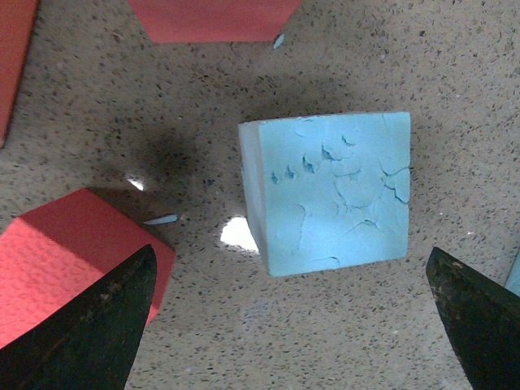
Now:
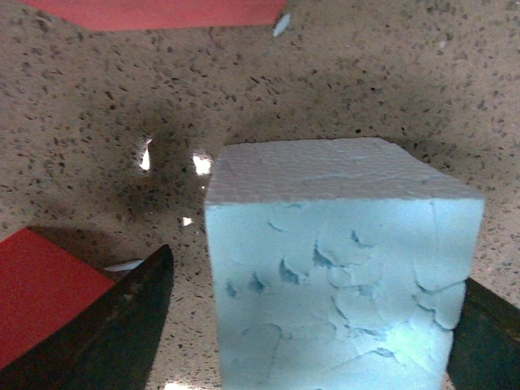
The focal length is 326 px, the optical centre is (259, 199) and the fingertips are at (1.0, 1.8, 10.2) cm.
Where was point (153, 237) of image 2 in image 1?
[183, 195]
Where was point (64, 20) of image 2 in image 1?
[136, 33]
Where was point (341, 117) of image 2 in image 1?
[320, 104]
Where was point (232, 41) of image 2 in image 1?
[246, 51]
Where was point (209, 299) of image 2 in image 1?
[225, 249]
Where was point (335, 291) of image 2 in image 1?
[336, 178]
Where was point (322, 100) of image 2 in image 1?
[306, 92]
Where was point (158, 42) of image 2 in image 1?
[195, 51]
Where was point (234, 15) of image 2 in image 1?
[250, 32]
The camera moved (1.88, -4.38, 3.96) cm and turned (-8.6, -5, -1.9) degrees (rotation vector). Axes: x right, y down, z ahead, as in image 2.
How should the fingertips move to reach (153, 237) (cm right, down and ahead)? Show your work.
Match in image 1: (183, 195)
Lens distortion: small
Corrected for the turn = (183, 195) rotated by (8.6, 5, 1.9) degrees = (213, 144)
Parallax in y = 144 - 237 = -93 px
Pixels from centre = 144 - 199 = -55 px
Depth = (focal length * move down - pixels from centre * move ahead) / parallax = (326 * (-4.38) - (-55) * 3.96) / (-93) = (-1427.88 - (-217.8)) / (-93) = -1210.08 / (-93) = 13.0 cm
Right of the camera = (x - centre x) * depth / focal length = (153 - 259) * 13.0 / 326 = -4.2 cm
Down from the camera = (y - centre y) * depth / focal length = (237 - 199) * 13.0 / 326 = 1.5 cm
From the fingertips = (right, down, depth) - fingertips = (-4.2, 1.5, 13.0) - (1.0, 1.8, 10.2) = (-5.2, -0.3, 2.8) cm
Would closing now pinch that exact spot? no
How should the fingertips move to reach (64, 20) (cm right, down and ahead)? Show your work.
Match in image 1: (136, 33)
Lens distortion: small
Corrected for the turn = (136, 33) rotated by (8.6, 5, 1.9) degrees = (164, -32)
Parallax in x = 164 - 64 = 100 px
Pixels from centre = 164 - 259 = -95 px
Depth = (focal length * move right - pixels from centre * move ahead) / parallax = (326 * 1.88 - (-95) * 3.96) / 100 = (612.88 - (-376.2)) / 100 = 989.08 / 100 = 9.9 cm
Right of the camera = (x - centre x) * depth / focal length = (64 - 259) * 9.9 / 326 = -5.9 cm
Down from the camera = (y - centre y) * depth / focal length = (20 - 199) * 9.9 / 326 = -5.4 cm
From the fingertips = (right, down, depth) - fingertips = (-5.9, -5.4, 9.9) - (1.0, 1.8, 10.2) = (-6.9, -7.2, -0.3) cm
Would closing now pinch that exact spot? no
